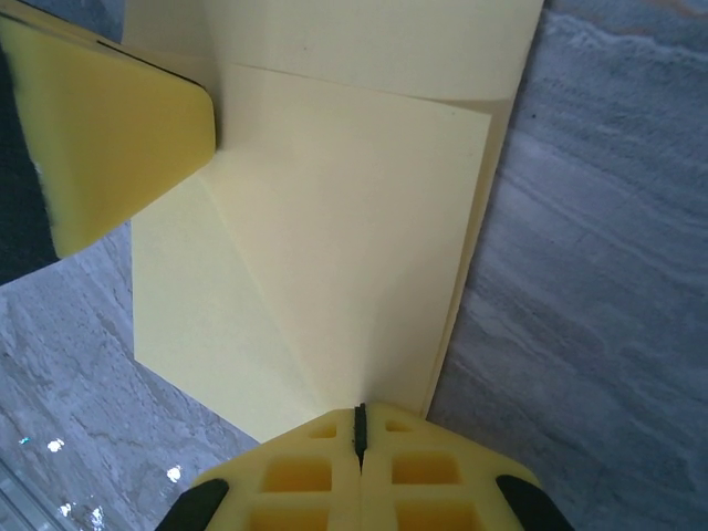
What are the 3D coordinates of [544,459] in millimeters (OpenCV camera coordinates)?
(34, 35, 77)

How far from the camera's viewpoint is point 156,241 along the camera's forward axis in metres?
0.118

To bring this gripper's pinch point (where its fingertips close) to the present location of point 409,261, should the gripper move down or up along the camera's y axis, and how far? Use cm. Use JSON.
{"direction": "up", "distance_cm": 3.6}

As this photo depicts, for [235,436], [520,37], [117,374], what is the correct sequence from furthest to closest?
[117,374] > [235,436] > [520,37]

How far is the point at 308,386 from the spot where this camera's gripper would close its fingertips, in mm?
16

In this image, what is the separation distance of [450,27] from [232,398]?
0.335 feet

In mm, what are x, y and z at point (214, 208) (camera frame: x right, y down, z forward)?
(-34, -14, 104)

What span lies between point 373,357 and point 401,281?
0.73 inches

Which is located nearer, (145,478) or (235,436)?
(235,436)

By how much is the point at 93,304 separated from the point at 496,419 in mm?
133

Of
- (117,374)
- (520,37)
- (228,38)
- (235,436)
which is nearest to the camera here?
(520,37)

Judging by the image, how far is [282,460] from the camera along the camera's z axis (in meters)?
0.071

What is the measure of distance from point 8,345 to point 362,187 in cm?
19.9

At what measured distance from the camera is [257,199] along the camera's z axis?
9.6cm

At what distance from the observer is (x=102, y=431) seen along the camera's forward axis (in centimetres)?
16.6

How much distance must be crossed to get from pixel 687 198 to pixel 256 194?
0.077 m

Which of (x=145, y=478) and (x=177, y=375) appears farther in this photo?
(x=145, y=478)

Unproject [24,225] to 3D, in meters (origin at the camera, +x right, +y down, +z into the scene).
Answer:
(-0.051, -0.006, 0.066)

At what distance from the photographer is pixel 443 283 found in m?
0.078

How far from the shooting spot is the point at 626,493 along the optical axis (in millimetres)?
71

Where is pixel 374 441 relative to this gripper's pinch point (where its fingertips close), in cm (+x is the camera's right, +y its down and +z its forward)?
(0.2, -0.5, -1.9)

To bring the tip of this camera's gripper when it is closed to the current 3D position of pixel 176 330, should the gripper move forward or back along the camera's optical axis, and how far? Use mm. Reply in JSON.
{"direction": "forward", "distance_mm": 31}

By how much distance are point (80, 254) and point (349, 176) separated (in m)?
0.108

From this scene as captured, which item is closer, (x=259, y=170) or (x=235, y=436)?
(x=259, y=170)

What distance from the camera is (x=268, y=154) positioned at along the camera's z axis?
9.1cm

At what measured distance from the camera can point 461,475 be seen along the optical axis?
6.4 cm

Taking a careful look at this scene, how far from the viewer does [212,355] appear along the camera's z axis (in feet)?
0.388
